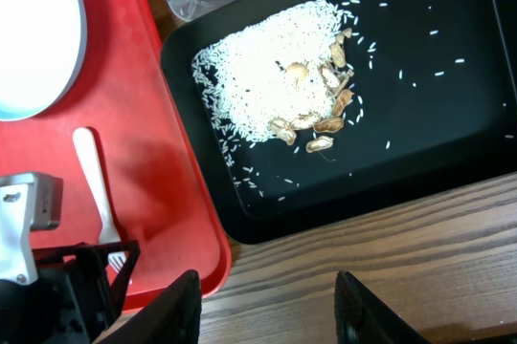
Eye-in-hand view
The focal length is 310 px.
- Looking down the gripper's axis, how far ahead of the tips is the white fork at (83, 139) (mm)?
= 220
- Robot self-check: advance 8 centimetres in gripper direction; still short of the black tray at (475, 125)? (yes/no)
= Yes
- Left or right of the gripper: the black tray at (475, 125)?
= right
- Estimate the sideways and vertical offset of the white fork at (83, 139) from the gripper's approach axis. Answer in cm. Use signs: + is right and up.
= -18.5, -2.8
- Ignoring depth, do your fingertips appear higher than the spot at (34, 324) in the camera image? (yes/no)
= Yes
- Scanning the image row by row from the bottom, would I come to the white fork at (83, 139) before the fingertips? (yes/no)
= No
